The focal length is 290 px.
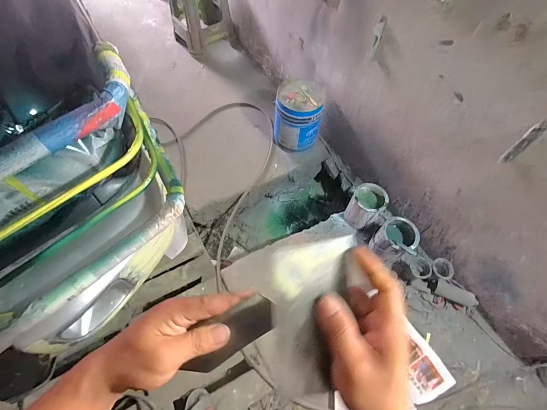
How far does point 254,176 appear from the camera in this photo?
5.722ft

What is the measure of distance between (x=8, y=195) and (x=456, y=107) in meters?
1.28

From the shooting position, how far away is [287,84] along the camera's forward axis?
5.362 feet

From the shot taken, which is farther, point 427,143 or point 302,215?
point 302,215

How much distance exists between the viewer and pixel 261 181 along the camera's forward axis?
1.74 m

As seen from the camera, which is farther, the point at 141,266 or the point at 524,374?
the point at 524,374

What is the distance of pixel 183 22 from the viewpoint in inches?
87.84

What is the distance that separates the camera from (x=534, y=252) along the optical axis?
1.02 m

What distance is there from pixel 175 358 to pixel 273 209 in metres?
1.61

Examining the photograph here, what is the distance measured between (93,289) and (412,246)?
126.0 centimetres

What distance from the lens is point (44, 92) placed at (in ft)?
1.97

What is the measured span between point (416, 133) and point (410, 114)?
8.7 centimetres

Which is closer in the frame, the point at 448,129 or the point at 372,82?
the point at 448,129

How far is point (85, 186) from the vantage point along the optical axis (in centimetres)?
53.1

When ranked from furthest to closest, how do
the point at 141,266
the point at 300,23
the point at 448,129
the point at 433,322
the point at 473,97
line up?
the point at 300,23
the point at 433,322
the point at 448,129
the point at 473,97
the point at 141,266

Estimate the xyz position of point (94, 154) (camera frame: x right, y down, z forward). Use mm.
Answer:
(-366, -104, 597)

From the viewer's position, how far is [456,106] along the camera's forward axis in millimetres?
1025

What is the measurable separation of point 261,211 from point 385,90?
3.204 feet

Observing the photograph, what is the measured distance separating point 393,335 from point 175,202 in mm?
550

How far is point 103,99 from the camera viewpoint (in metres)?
0.48

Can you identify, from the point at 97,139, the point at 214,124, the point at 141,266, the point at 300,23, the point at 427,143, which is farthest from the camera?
the point at 214,124

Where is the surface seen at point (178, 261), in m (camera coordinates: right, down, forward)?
(-0.472, 0.281, 1.443)

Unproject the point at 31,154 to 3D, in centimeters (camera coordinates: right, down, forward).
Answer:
(-36.4, -7.5, 43.8)
